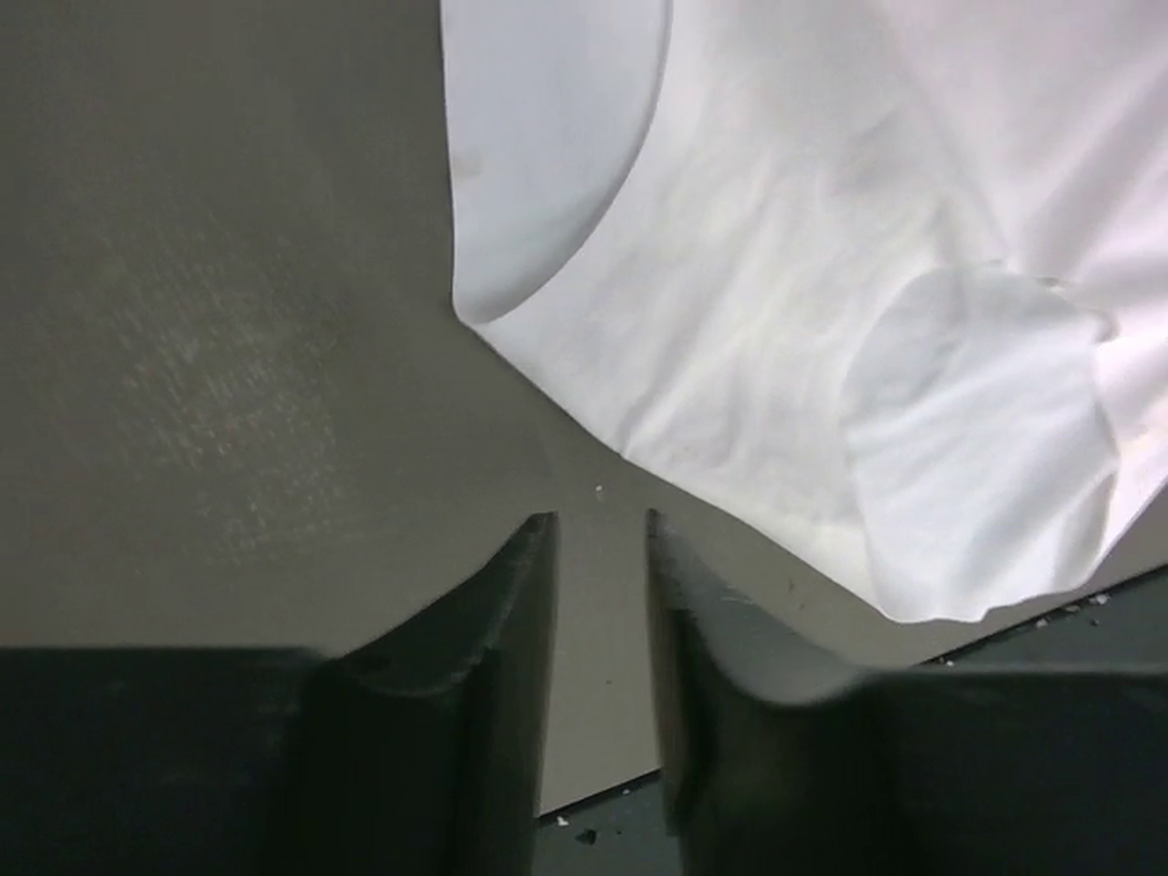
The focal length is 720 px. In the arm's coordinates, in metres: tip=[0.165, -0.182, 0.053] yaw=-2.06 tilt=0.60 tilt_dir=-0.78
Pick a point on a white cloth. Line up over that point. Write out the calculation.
White cloth: pixel (825, 254)
Spot straight below the gripper: (569, 466)
Error right in the image ~ 0.065 m
Error up in the image ~ 0.054 m
Image right, in the arm's axes = (cos(yaw), sin(yaw)) = (cos(-2.06), sin(-2.06)) = (-0.470, -0.883)
Image up, in the arm's axes = (-sin(yaw), cos(yaw)) = (0.883, -0.470)
Move = error right * image right + error up * image up = 0.065 * (-0.470, -0.883) + 0.054 * (0.883, -0.470) = (0.017, -0.083) m
Goal = tip + move = (0.165, -0.182) + (0.017, -0.083) = (0.182, -0.265) m
Length of the move = sqrt(0.017**2 + (-0.083)**2) = 0.085 m
Lined up already (within 0.02 m)? 0.085 >= 0.02, so no
